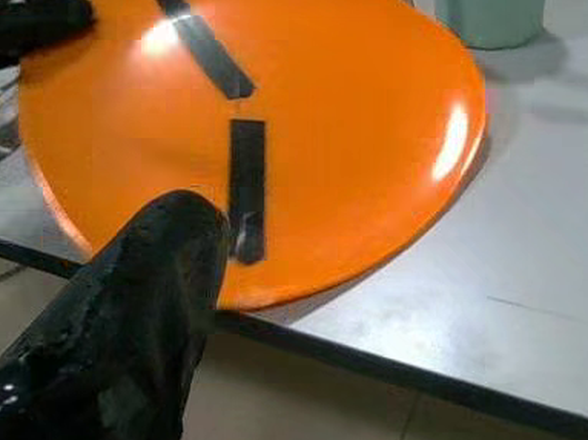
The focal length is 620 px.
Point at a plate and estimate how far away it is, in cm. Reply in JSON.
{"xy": [367, 100], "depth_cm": 34.3}
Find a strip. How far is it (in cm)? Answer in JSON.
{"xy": [221, 69], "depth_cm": 33.8}
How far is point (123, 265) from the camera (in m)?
0.072
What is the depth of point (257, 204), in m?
0.294
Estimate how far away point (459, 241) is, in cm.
28.3
